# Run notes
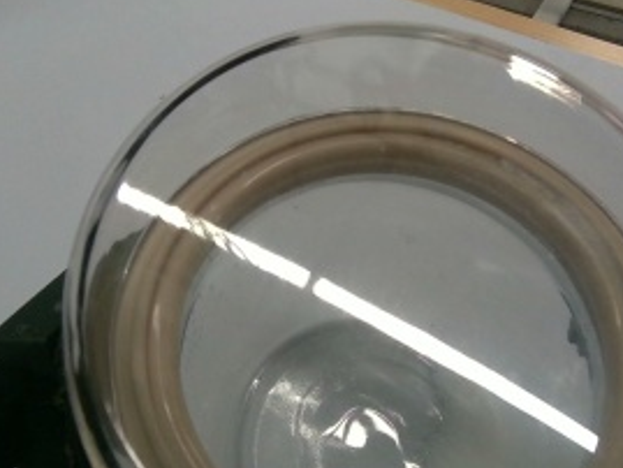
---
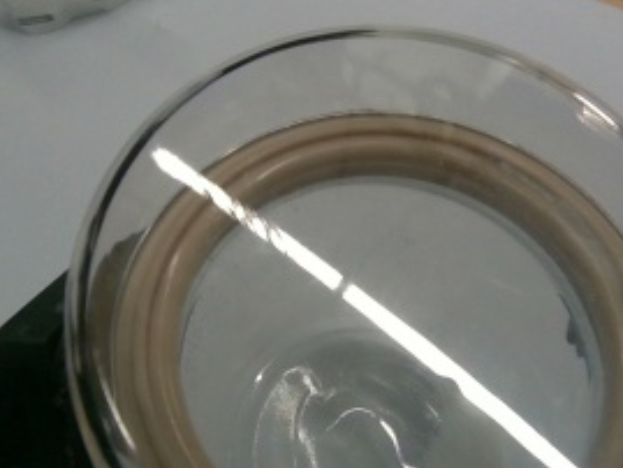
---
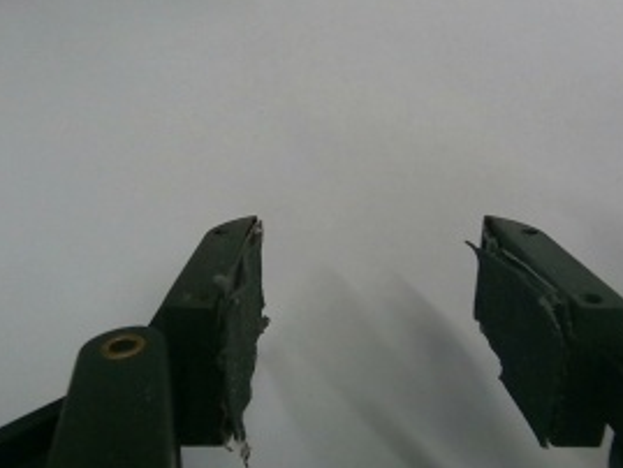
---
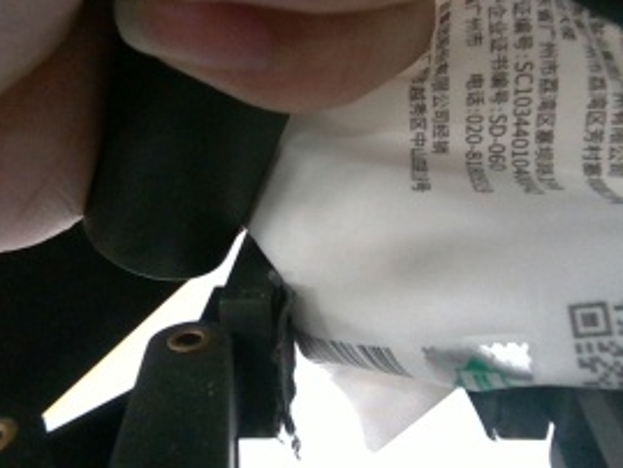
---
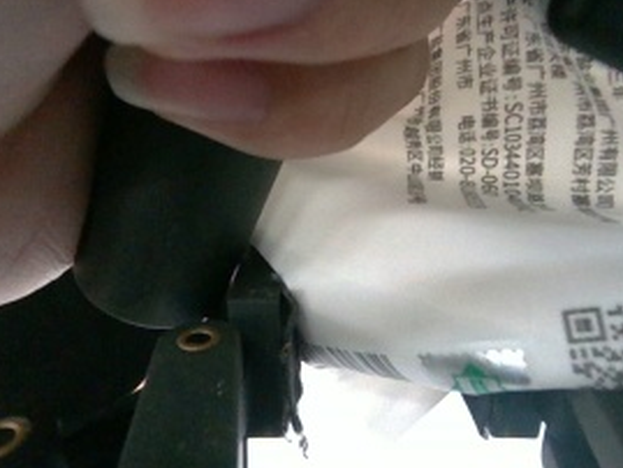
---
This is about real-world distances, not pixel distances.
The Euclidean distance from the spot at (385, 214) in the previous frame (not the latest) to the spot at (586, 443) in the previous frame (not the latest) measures 0.041 meters.
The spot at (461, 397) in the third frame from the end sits 0.111 meters from the camera.
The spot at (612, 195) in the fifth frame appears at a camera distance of 0.071 meters.
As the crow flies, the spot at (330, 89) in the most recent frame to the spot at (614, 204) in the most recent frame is 0.045 meters.
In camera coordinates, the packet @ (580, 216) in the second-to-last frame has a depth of 0.067 meters.
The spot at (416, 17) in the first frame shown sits 0.265 meters from the camera.
